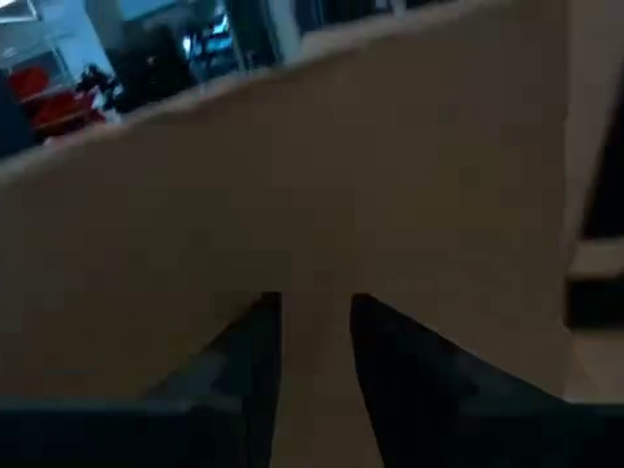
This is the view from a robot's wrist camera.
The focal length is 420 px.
Question: I'm wondering how far the surface at (87, 369) is from the surface at (100, 235). [centimetres]
Answer: 3.6 cm

Question: Is the surface at (85, 183) less than 4 cm away from where the picture was taken? Reply YES or NO.
Answer: NO

Question: Is it more than 24 cm from the camera to the surface at (87, 369)? Reply YES or NO.
Answer: NO

Question: dist the surface at (182, 313) to the surface at (497, 232), in centimetres?
Answer: 9.4 cm

Question: I'd like the distance from the camera to the surface at (100, 235). [centimetres]
Answer: 9.2 cm

Question: For this image, determine the depth of the surface at (497, 232). [centimetres]
Answer: 13.0 cm

